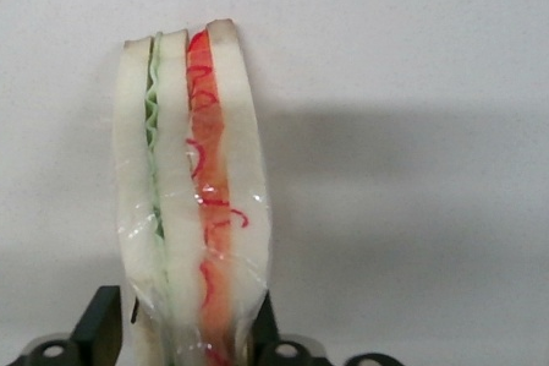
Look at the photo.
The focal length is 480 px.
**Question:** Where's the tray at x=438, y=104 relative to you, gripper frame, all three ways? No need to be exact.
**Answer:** 11cm to the right / 7cm up / 5cm forward

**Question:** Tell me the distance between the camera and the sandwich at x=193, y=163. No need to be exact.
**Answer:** 14cm

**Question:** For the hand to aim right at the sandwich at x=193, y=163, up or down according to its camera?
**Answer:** Up

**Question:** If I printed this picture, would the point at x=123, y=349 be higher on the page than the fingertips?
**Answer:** No

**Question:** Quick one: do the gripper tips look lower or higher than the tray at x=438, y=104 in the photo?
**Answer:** Lower

